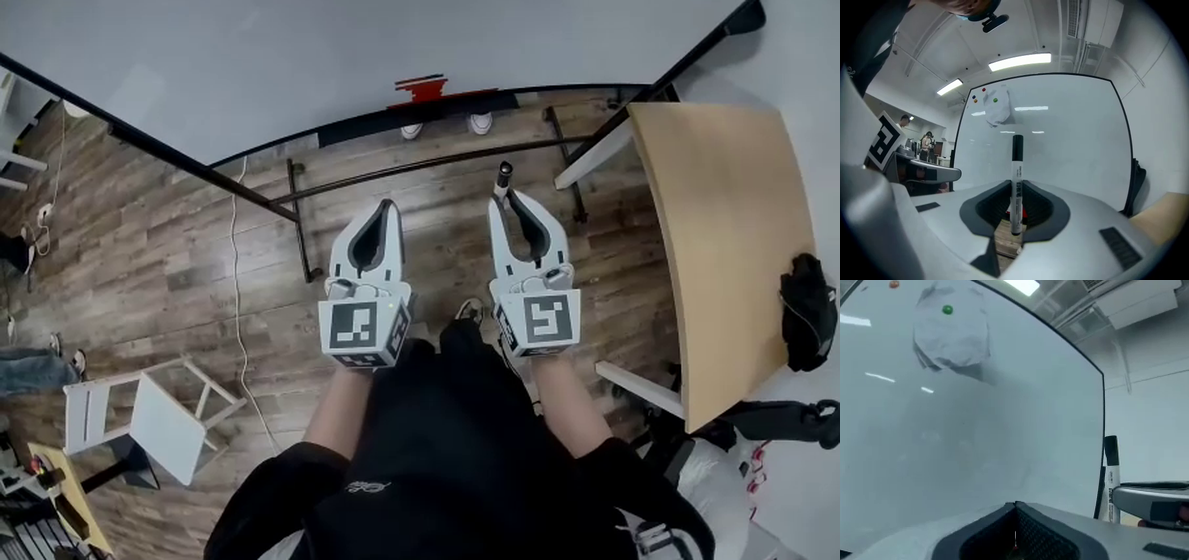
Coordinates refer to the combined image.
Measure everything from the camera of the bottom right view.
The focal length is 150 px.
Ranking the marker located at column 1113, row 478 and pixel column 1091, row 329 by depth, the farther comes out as pixel column 1091, row 329.
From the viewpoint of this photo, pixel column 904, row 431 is 27.3 cm away.
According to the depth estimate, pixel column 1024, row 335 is 49.6 cm from the camera.
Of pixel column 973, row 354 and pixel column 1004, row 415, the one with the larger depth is pixel column 1004, row 415.
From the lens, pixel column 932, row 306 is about 32.2 cm away.
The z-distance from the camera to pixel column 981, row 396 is 38.4 cm.
